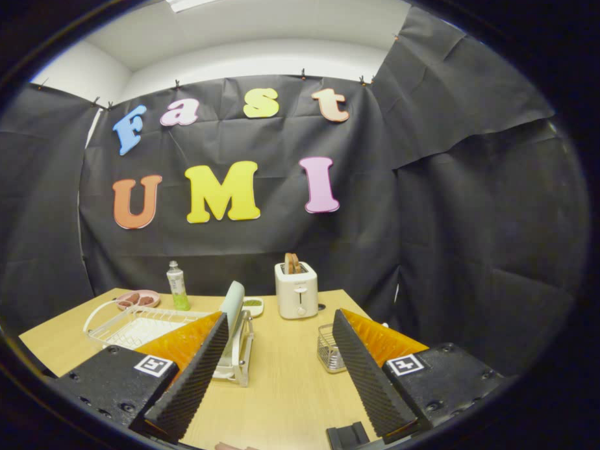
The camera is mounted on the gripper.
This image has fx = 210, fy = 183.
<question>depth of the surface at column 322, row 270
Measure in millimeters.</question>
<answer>987 mm</answer>
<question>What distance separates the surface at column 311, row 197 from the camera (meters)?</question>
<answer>0.983 m</answer>
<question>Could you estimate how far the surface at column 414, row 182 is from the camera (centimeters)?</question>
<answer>87.0 cm</answer>
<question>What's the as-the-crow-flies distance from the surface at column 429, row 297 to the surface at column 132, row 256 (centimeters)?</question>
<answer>143.6 cm</answer>
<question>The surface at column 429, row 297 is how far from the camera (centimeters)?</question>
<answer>73.2 cm</answer>
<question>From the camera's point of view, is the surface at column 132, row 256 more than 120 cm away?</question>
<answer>No</answer>
